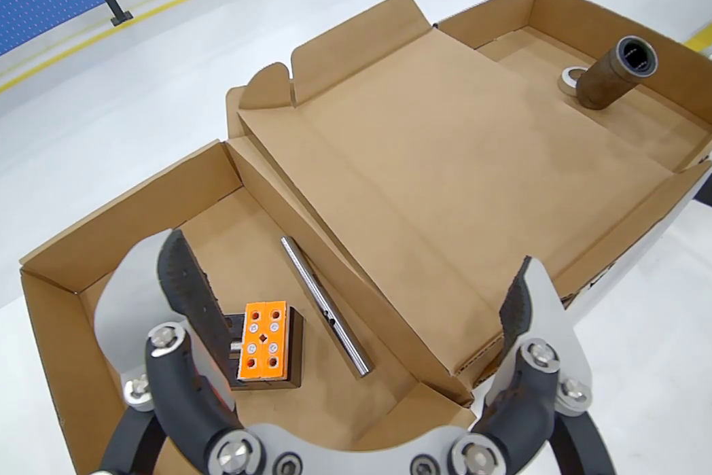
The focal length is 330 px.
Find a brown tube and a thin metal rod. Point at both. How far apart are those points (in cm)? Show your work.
Brown tube: pixel (617, 75), depth ≈ 34.4 cm
Thin metal rod: pixel (326, 306), depth ≈ 28.5 cm
Gap across the image ≈ 39.8 cm
Depth gap = 34.4 - 28.5 = 5.9 cm
Straight-line distance = √(gap across the image² + depth gap²) = √(39.8² + 5.9²) = 40.2 cm
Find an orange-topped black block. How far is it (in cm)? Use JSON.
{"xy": [263, 342], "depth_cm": 23.6}
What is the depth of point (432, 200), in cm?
28.1
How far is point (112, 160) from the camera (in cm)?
144.4
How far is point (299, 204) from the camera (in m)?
0.28
